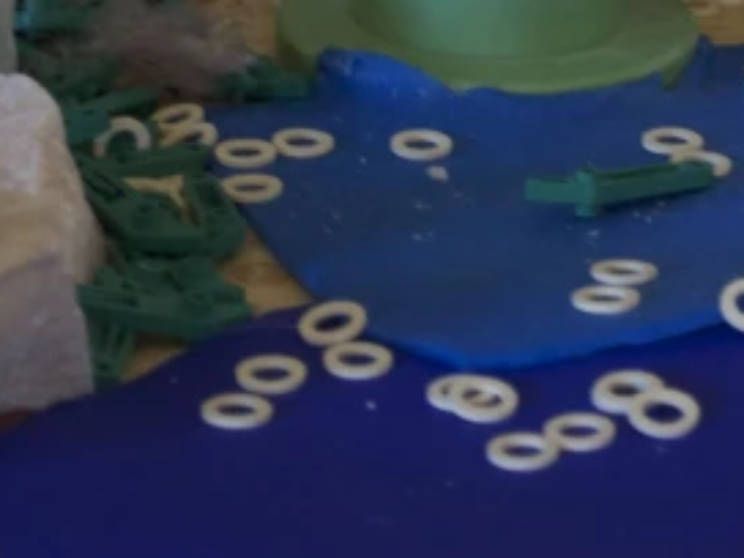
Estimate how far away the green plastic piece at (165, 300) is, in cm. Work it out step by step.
Opposite edges: (81, 299), (249, 306)
Real size: about 3.8 cm
Apparent size = sqrt((249 - 81)^2 + (306 - 299)^2) = 168 px
Focal length: about 4580 px
Depth = focal length * real size / apparent size = 4580 * 3.8 / 168 = 103.6 cm
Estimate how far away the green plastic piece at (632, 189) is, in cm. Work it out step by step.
Opposite edges: (525, 200), (716, 175)
Real size: about 4.5 cm
Apparent size = sqrt((716 - 525)^2 + (200 - 175)^2) = 193 px
Depth = focal length * real size / apparent size = 4580 * 4.5 / 193 = 106.8 cm
